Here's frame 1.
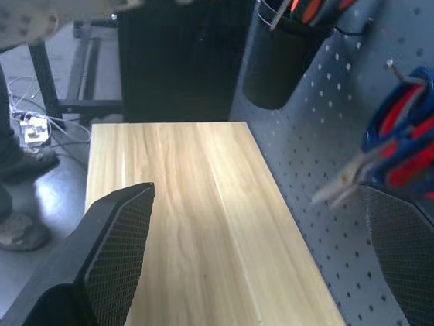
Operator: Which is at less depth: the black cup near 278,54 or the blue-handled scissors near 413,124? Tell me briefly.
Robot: The blue-handled scissors is nearer.
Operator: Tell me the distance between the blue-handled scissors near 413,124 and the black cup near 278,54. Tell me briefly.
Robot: About 0.151 m apart.
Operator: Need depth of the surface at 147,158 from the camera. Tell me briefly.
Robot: It's roughly 0.505 m from the lens.
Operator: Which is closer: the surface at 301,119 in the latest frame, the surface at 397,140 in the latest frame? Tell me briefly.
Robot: It looks like the surface at 397,140 in the latest frame is nearer.
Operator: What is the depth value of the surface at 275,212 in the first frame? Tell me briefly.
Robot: 0.457 m from the camera.
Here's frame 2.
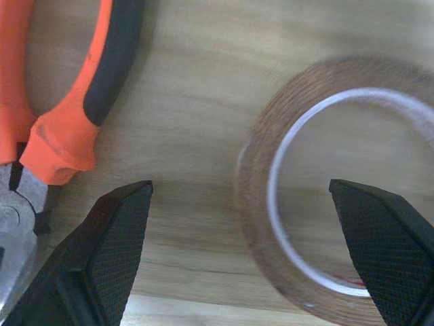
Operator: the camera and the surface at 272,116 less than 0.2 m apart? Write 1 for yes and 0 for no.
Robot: 1
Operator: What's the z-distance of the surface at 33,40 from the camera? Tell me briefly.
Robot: Approximately 0.097 m.
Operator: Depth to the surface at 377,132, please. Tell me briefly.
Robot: Roughly 0.112 m from the viewpoint.
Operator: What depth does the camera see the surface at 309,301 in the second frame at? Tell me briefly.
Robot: 0.101 m from the camera.
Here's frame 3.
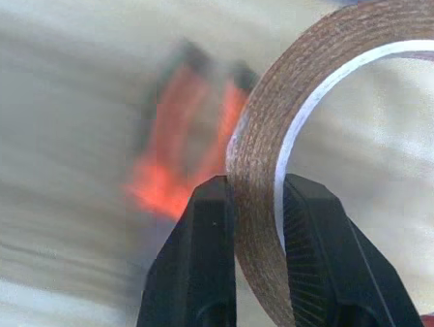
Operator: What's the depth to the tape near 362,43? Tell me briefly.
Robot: 0.100 m from the camera.
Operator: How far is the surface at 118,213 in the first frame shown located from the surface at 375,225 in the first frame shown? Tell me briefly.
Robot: roughly 0.076 m
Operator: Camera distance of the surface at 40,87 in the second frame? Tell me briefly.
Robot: Around 0.097 m.
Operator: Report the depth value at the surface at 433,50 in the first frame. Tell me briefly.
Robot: Depth: 0.232 m.
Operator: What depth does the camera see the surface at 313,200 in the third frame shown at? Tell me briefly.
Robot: Approximately 0.085 m.
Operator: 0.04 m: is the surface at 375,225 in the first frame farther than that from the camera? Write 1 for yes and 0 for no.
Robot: 1
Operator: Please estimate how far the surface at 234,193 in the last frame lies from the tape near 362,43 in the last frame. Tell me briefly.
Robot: Estimated: 0.053 m.
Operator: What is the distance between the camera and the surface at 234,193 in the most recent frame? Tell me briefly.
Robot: The depth is 0.097 m.
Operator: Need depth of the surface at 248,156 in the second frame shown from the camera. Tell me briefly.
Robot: Its depth is about 0.105 m.
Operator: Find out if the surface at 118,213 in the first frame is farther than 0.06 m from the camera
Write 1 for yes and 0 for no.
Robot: 1
